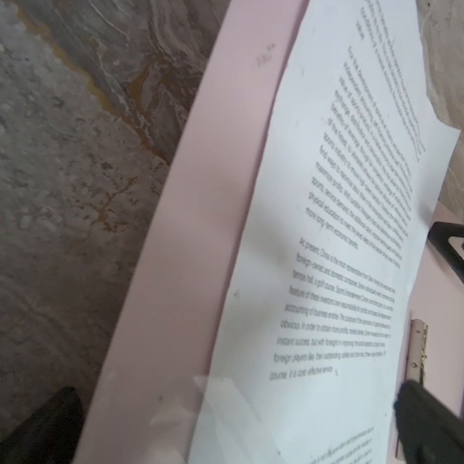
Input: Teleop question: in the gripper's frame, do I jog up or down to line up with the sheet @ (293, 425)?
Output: Down
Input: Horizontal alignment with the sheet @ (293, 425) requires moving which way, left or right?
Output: right
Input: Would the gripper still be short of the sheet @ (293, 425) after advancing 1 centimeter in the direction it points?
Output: Yes
